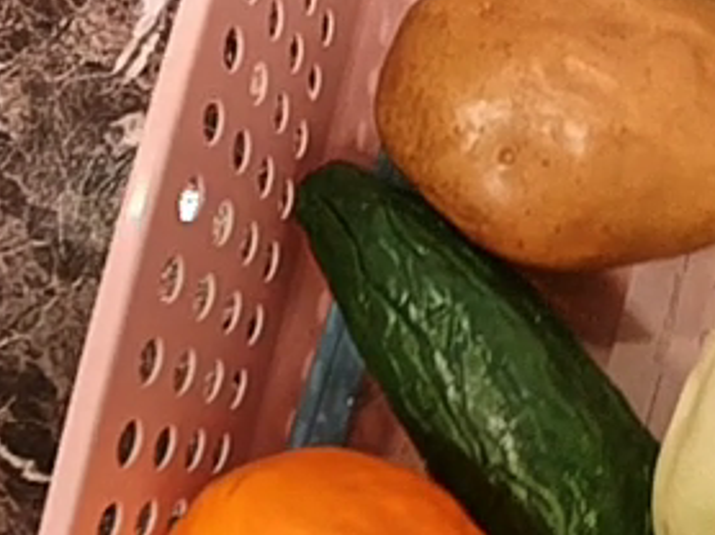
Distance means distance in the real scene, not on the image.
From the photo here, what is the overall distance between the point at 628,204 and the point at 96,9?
167 millimetres

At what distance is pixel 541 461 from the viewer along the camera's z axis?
0.535 ft

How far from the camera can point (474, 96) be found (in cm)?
16.9

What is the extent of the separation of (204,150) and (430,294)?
54mm

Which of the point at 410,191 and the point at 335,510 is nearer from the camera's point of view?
the point at 335,510

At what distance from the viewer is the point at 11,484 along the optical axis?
219mm

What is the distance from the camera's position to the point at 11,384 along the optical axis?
0.23m

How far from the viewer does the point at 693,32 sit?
161 mm

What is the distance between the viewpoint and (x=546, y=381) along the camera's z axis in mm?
168

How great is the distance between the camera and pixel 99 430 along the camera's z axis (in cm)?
13.4

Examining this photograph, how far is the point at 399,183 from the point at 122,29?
99 millimetres

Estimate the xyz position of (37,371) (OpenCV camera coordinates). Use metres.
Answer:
(-0.086, 0.027, 0.225)

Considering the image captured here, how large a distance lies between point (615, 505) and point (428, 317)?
0.170ft

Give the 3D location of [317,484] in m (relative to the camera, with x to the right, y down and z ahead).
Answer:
(-0.007, 0.037, 0.149)

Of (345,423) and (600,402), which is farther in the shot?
(345,423)

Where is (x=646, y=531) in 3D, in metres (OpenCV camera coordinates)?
(0.057, 0.048, 0.158)

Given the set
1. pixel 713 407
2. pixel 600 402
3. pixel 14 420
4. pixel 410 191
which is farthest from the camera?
pixel 14 420

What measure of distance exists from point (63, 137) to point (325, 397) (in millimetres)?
107

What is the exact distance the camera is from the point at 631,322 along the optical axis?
20.1 centimetres

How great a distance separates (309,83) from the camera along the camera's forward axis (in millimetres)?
205

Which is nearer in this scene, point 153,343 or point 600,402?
point 153,343

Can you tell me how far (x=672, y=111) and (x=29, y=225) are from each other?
17.0cm

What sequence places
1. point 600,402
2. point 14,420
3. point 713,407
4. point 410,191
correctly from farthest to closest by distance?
point 14,420
point 410,191
point 600,402
point 713,407
